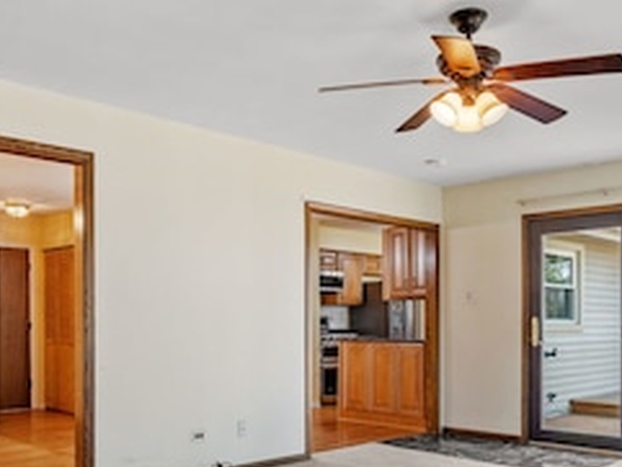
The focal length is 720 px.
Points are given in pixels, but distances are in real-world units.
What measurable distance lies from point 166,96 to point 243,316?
180 cm

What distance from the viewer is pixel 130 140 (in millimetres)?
5230

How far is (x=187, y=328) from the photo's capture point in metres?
5.36

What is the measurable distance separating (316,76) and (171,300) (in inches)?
78.0

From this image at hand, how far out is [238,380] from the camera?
564 cm

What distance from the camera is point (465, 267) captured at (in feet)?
24.5

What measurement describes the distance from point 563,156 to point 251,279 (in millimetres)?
2885

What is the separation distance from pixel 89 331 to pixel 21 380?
5616 mm

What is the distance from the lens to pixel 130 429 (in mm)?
4926

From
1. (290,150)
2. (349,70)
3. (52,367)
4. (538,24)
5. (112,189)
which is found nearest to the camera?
(538,24)

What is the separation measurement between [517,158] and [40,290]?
6.71 meters

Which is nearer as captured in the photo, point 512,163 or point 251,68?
point 251,68

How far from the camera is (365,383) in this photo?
333 inches

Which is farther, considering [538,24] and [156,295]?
[156,295]

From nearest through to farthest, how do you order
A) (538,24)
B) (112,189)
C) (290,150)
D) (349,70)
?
(538,24) < (349,70) < (112,189) < (290,150)

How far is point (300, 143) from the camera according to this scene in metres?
6.02

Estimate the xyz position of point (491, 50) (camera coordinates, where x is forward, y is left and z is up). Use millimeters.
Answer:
(3485, -863, 846)

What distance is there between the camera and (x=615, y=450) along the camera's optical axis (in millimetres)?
6140

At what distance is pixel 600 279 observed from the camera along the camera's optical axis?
725 centimetres

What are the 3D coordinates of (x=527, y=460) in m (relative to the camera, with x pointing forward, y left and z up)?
(5.85, -1.86, -1.95)

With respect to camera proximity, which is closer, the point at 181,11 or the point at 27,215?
the point at 181,11

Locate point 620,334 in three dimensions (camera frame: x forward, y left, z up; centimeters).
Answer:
(617, -277, -91)

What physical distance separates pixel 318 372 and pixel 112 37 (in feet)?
20.8
